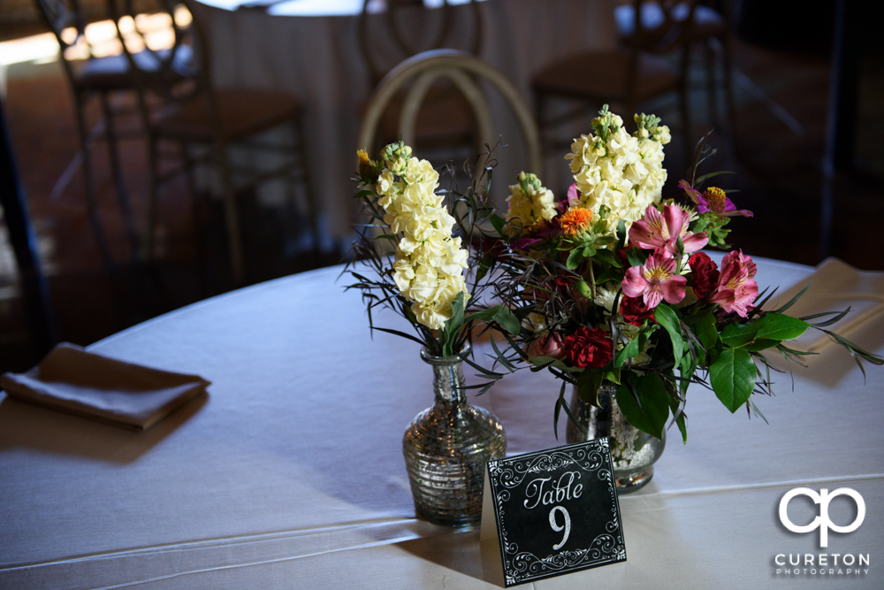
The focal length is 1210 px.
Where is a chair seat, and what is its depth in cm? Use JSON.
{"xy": [231, 115], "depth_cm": 279.9}
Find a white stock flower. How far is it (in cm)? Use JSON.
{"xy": [422, 237], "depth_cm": 104.7}
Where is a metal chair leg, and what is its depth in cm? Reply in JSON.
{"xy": [92, 188], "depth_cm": 345.6}
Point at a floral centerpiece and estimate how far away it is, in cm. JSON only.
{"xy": [437, 319], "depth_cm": 107.3}
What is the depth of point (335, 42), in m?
2.789
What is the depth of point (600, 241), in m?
1.064
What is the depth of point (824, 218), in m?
3.051
